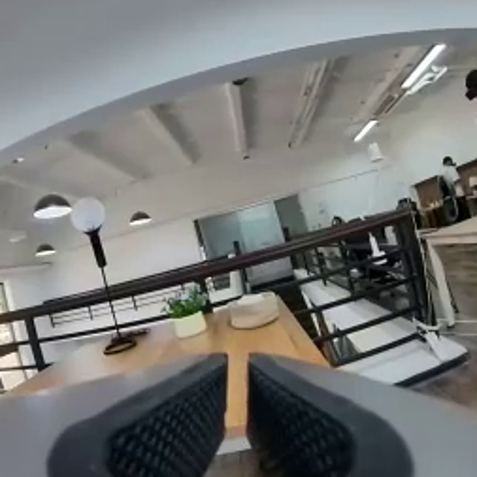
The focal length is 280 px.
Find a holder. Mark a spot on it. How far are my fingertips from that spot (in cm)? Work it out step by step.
Where the fingertips would meet: at (216, 354), depth ≈ 10.7 cm
Holder: at (253, 312), depth ≈ 97.2 cm
Ahead = object depth - fingertip depth = 97.2 - 10.7 = 86.5 cm
Right of the fingertips ≈ 7.4 cm
Down from the fingertips ≈ 26.9 cm
Straight-line distance = √(ahead² + right² + down²) = √(86.5² + 7.4² + 26.9²) = 90.9 cm
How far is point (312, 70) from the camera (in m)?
4.380
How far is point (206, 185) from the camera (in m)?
7.083
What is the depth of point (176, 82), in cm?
175.6
